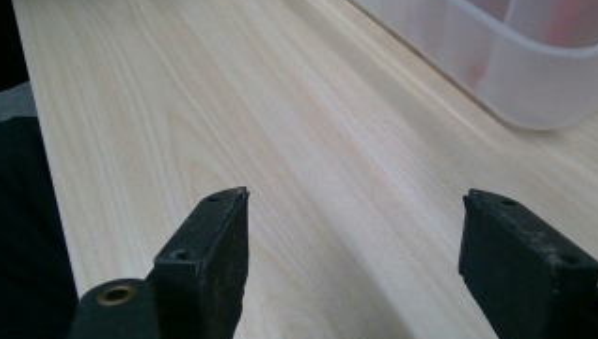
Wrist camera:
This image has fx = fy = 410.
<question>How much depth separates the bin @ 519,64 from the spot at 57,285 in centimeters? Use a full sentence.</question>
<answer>Relative to the bin @ 519,64, the spot at 57,285 is further back by 11.5 centimeters.</answer>
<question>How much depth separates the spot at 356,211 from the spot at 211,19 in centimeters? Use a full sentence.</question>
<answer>Relative to the spot at 356,211, the spot at 211,19 is further back by 10.4 centimeters.</answer>
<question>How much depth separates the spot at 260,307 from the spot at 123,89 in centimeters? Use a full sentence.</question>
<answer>Relative to the spot at 260,307, the spot at 123,89 is further back by 9.7 centimeters.</answer>
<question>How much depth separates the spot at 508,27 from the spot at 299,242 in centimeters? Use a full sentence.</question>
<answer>Relative to the spot at 508,27, the spot at 299,242 is further back by 2.7 centimeters.</answer>
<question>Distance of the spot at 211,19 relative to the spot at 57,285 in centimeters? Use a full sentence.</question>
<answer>Between the spot at 57,285 and the spot at 211,19, the distance is 19.5 centimeters.</answer>
